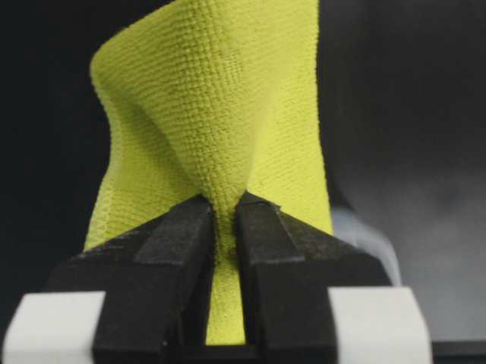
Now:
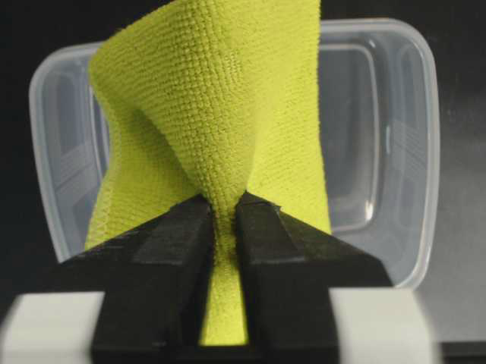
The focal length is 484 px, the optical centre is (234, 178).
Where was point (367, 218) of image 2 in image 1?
out of view
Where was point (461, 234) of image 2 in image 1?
out of view
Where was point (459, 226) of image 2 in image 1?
out of view
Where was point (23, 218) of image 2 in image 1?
out of view
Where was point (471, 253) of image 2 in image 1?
out of view
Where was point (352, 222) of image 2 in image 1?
out of view
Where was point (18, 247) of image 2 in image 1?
out of view
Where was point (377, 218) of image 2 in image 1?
out of view
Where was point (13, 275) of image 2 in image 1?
out of view
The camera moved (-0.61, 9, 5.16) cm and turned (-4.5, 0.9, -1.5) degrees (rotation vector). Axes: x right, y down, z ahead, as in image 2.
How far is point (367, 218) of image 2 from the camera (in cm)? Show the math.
Match in image 1: out of view, so can't triangulate
Depth ~ 29.8 cm
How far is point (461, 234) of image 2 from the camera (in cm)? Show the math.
Match in image 1: out of view, so can't triangulate
Depth ~ 30.4 cm
